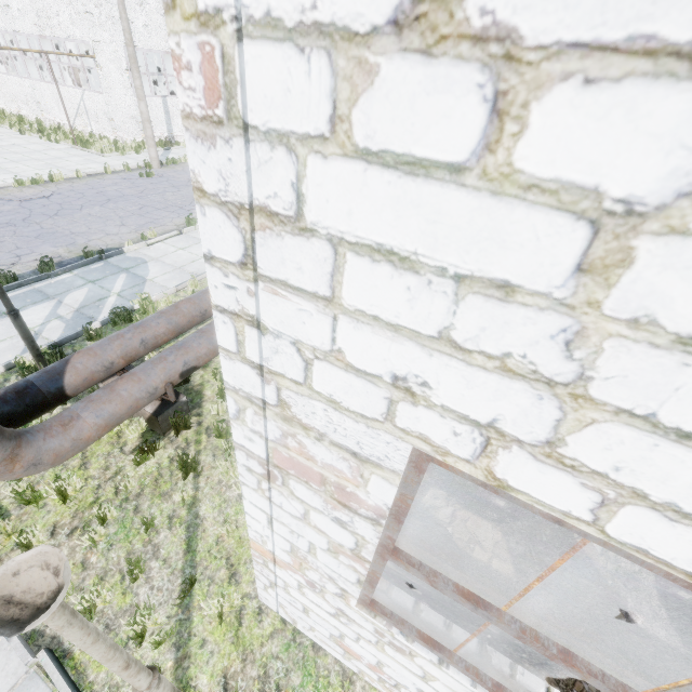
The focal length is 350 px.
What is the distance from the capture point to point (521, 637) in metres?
1.91

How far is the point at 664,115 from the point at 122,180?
21478 millimetres

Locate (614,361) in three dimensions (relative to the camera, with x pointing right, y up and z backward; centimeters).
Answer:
(72, -4, -93)

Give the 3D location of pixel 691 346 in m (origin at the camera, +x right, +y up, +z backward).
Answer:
(0.83, 0.00, -0.83)

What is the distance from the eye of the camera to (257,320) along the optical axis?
1558 millimetres

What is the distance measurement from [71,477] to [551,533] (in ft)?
22.0

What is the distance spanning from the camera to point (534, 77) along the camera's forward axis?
2.38ft

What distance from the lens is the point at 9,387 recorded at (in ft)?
15.7

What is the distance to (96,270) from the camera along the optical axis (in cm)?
998

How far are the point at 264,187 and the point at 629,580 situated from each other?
6239mm

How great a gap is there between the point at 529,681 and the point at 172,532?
4317 millimetres

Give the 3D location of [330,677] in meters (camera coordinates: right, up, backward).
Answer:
(-0.17, -3.60, -3.76)

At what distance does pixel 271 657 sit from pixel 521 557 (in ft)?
9.99

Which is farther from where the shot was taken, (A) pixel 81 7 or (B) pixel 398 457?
(A) pixel 81 7

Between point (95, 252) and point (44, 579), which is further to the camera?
point (95, 252)

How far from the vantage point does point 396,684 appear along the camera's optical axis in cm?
332

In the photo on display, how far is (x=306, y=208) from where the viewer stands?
114cm

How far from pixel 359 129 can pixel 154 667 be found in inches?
154

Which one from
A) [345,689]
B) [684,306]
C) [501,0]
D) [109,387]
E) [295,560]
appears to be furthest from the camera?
[109,387]

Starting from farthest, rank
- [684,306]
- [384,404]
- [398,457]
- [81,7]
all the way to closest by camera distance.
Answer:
[81,7]
[398,457]
[384,404]
[684,306]

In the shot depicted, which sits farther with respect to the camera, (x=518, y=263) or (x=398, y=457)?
(x=398, y=457)

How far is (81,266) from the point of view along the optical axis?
10.0 meters

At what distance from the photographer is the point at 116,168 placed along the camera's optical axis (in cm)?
1809
